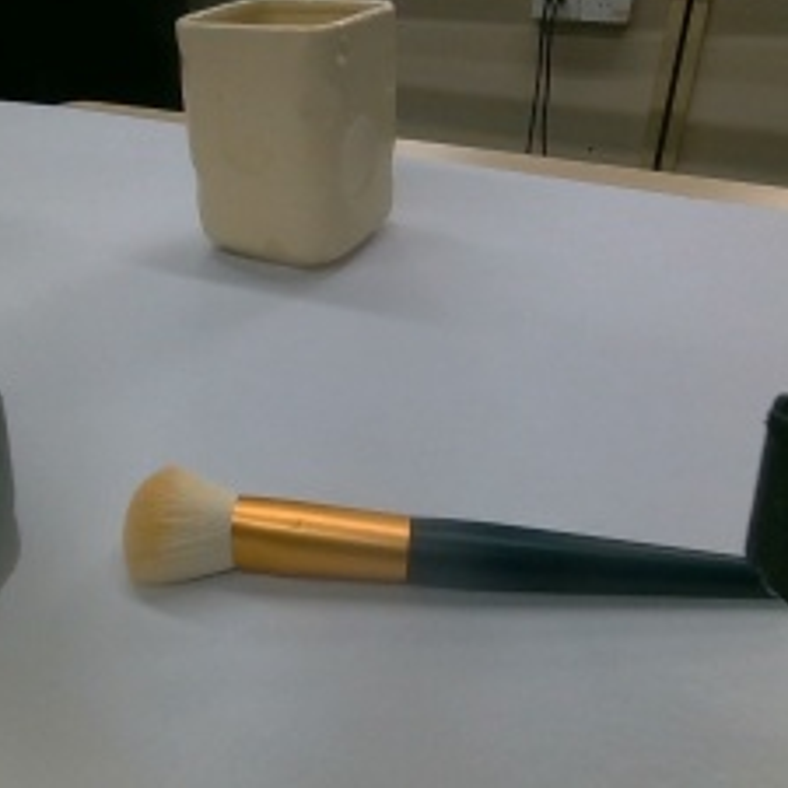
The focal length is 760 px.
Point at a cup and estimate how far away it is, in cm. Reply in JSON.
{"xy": [288, 57], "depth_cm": 30.7}
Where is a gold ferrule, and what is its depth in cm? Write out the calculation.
Location: (299, 537)
Opposite edges: (234, 532), (408, 549)
Apparent span = sqrt((408 - 234)**2 + (549 - 532)**2) = 175 px
Physical span ~ 4.5 cm
Distance = focal length * physical span / apparent span = 760 * 4.5 / 175 = 19.5 cm
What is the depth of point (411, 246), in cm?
37.8
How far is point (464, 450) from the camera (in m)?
0.246
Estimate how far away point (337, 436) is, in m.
0.255
